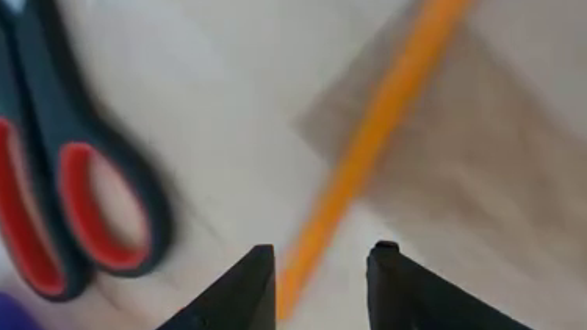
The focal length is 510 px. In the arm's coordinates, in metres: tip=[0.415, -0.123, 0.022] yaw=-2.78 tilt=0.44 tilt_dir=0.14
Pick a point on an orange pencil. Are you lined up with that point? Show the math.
Orange pencil: pixel (404, 78)
Going straight down, the gripper lands at: (358, 229)
Error right in the image: about 0.010 m
Error up in the image: about 0.039 m
Image right, in the arm's axes = (cos(yaw), sin(yaw)) = (cos(-2.78), sin(-2.78)) = (-0.935, -0.354)
Image up, in the arm's axes = (-sin(yaw), cos(yaw)) = (0.354, -0.935)
Move = error right * image right + error up * image up = 0.010 * (-0.935, -0.354) + 0.039 * (0.354, -0.935) = (0.004, -0.040) m
New position = tip + move = (0.415, -0.123) + (0.004, -0.040) = (0.419, -0.163) m
Length of the move = sqrt(0.004^2 + (-0.040)^2) = 0.040 m
Lined up (within 0.02 m)? 0.040 >= 0.02, so no
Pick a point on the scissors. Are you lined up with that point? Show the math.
Scissors: pixel (39, 113)
Going straight down, the gripper lands at: (358, 229)
Error right in the image: about -0.096 m
Error up in the image: about 0.027 m
Image right, in the arm's axes = (cos(yaw), sin(yaw)) = (cos(-2.78), sin(-2.78)) = (-0.935, -0.354)
Image up, in the arm's axes = (-sin(yaw), cos(yaw)) = (0.354, -0.935)
Move = error right * image right + error up * image up = -0.096 * (-0.935, -0.354) + 0.027 * (0.354, -0.935) = (0.099, 0.009) m
New position = tip + move = (0.415, -0.123) + (0.099, 0.009) = (0.514, -0.114) m
Length of the move = sqrt(0.099^2 + 0.009^2) = 0.099 m
Lined up (within 0.02 m)? 0.099 >= 0.02, so no
